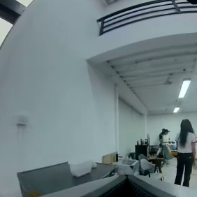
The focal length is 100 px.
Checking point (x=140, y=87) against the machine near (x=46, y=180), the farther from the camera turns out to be point (x=140, y=87).
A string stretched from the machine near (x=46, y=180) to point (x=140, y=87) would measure 3.46 m.
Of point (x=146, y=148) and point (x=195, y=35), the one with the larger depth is point (x=146, y=148).
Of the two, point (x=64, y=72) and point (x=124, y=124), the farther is point (x=124, y=124).
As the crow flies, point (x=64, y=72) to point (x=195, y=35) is 1.89 m.
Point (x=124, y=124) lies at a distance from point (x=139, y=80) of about 1.46 m.
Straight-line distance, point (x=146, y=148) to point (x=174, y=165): 1.96 m.
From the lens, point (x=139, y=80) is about 2.99 m away.
